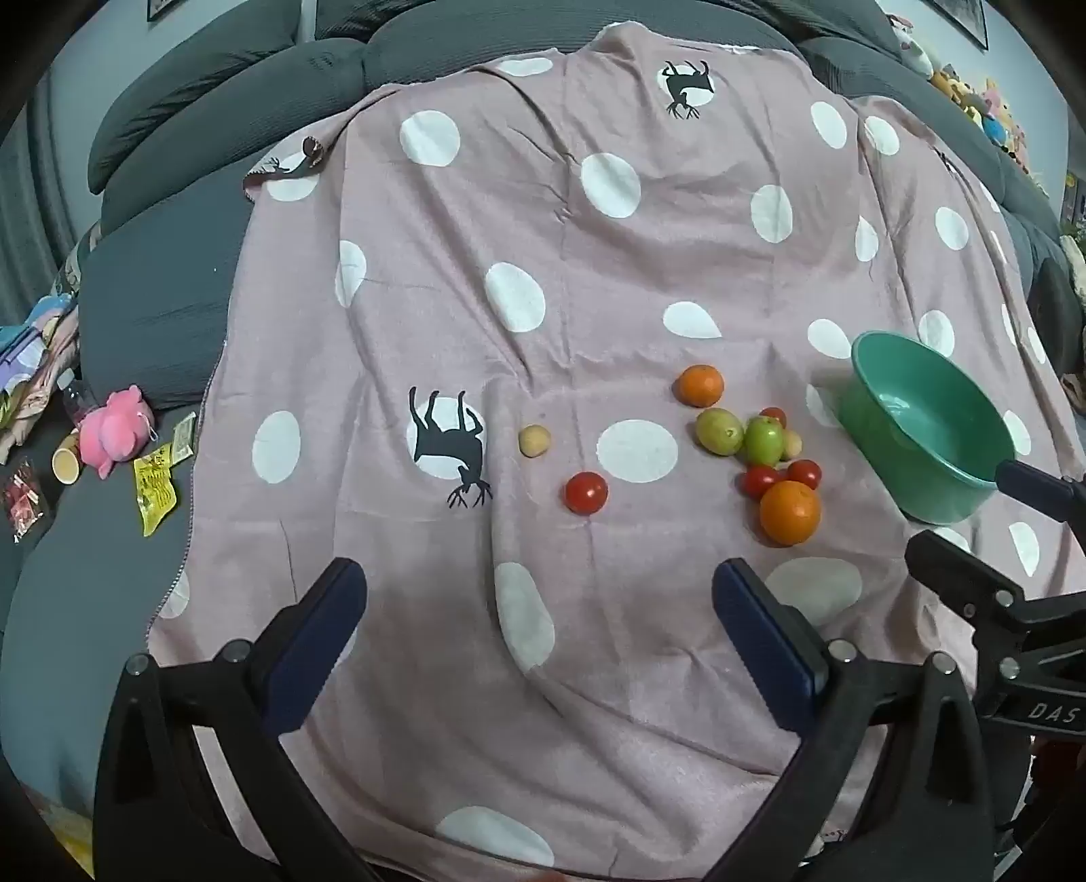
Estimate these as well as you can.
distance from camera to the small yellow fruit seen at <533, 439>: 33 cm
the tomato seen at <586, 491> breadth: 3 cm
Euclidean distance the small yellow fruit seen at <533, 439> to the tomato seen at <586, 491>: 7 cm
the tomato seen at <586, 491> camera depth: 29 cm
